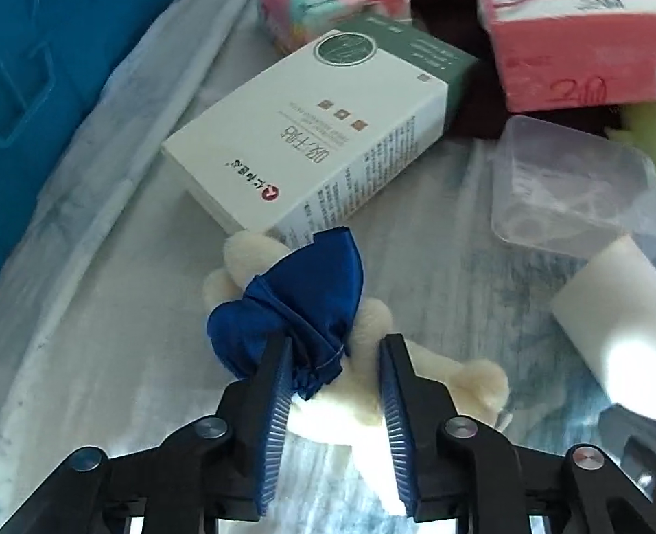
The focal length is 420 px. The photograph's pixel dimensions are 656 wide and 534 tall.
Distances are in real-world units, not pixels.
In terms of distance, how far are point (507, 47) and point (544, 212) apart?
0.074 metres

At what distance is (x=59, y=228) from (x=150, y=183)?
5.9 centimetres

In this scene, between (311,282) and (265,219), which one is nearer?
(311,282)

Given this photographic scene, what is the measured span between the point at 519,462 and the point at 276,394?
5.4 cm

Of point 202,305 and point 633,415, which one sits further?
point 202,305

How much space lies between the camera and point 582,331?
0.418ft

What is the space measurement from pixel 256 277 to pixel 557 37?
6.23 inches

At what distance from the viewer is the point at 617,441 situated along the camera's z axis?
11.9cm

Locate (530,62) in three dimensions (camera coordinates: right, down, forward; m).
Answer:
(0.090, -0.089, 0.156)

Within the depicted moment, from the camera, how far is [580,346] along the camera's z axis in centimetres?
13.1

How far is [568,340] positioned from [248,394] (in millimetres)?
138

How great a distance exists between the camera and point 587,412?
0.145 metres

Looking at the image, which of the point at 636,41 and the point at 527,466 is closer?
the point at 527,466

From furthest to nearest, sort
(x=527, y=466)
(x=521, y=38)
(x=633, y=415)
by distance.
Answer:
(x=521, y=38), (x=633, y=415), (x=527, y=466)

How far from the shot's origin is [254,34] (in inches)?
10.03

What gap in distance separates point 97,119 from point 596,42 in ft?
0.900

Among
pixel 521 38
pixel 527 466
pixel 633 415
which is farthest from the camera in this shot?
pixel 521 38

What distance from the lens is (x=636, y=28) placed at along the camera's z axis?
126 mm

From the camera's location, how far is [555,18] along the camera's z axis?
13.9 centimetres

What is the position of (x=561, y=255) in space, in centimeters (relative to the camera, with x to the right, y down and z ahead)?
(10.9, -0.4, 17.7)

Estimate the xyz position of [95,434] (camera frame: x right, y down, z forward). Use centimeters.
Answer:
(-9.7, 7.2, 14.9)

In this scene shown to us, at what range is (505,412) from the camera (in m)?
0.149

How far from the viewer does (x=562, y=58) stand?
5.87 inches
